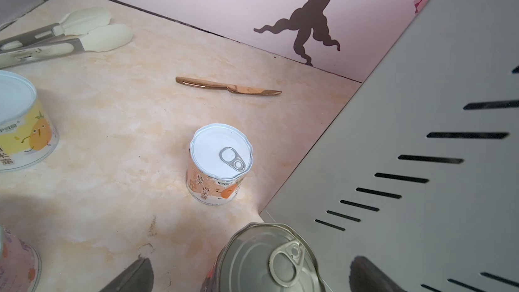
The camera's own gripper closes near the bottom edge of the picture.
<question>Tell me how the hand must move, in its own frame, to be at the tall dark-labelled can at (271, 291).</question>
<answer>15 millimeters to the right, 44 millimeters down and 19 millimeters forward</answer>
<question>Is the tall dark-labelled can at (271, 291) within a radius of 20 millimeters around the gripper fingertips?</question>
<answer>No</answer>
